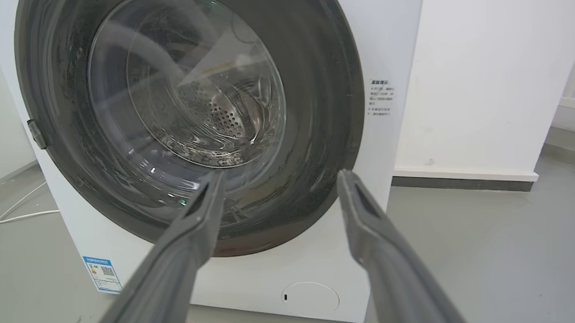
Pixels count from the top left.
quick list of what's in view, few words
front-loading washing machine, gripper fingers, energy-style label, white wall, cable, floor
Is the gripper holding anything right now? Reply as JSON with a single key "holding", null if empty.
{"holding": null}
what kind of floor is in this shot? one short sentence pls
It's a smooth, plain grey floor.
Distance of the surface at (149,24) from the lens in centimetres?
Roughly 39.3 cm
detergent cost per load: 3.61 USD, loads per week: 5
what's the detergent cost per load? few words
3.61 USD per load
How far into the scene is the white wall @ (488,72), counting from the camera in centimetres?
Roughly 86.4 cm
